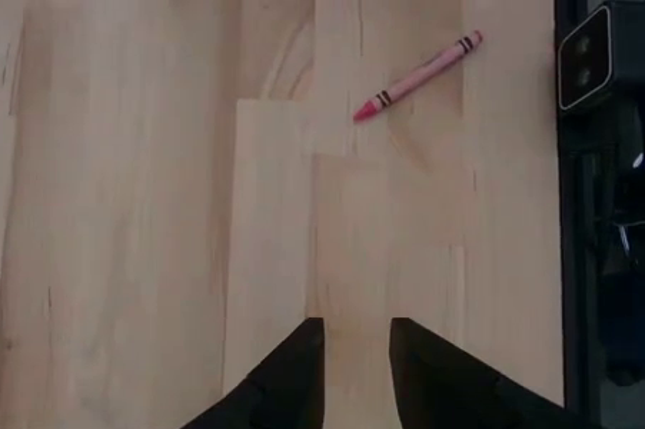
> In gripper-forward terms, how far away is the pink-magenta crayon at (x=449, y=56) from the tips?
That'd be 21 centimeters.
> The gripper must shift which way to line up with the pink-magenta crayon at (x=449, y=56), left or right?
Right for the pink-magenta crayon at (x=449, y=56).
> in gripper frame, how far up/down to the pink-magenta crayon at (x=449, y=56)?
Move the gripper 8 centimeters up.
